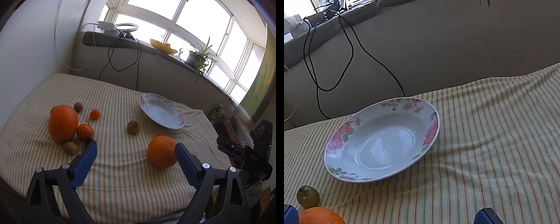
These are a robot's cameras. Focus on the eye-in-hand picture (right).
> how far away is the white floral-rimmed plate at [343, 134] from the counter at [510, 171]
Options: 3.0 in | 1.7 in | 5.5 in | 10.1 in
10.1 in
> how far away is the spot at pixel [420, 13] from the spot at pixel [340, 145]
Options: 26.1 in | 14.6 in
14.6 in
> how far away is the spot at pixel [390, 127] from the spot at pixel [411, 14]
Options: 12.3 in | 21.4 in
12.3 in
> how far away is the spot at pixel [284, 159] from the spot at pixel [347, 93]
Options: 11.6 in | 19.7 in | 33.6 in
11.6 in
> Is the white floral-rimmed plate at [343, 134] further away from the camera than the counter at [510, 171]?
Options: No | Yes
Yes
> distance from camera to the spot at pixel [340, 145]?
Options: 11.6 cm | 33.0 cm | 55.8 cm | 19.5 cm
33.0 cm
